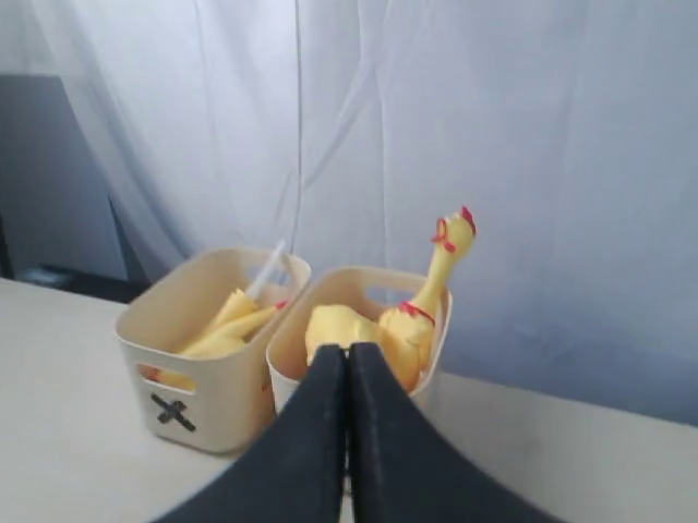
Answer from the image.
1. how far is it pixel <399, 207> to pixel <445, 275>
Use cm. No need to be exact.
19 centimetres
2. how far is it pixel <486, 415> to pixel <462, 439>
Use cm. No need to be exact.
6 centimetres
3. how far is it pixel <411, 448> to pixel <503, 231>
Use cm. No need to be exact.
75 centimetres
